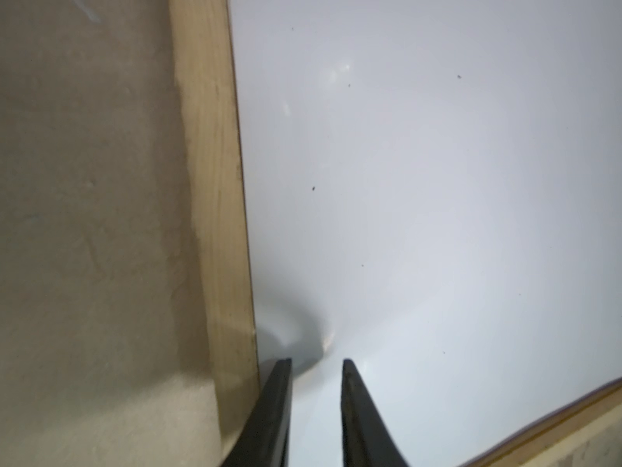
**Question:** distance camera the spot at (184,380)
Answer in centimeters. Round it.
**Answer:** roughly 10 cm

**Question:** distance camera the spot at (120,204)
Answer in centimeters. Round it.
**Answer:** roughly 9 cm

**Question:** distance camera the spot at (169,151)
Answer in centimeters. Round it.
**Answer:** roughly 9 cm

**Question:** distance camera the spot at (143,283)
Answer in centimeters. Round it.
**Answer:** roughly 9 cm

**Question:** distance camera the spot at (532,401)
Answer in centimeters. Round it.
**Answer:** roughly 17 cm

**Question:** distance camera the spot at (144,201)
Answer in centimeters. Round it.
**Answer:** roughly 9 cm

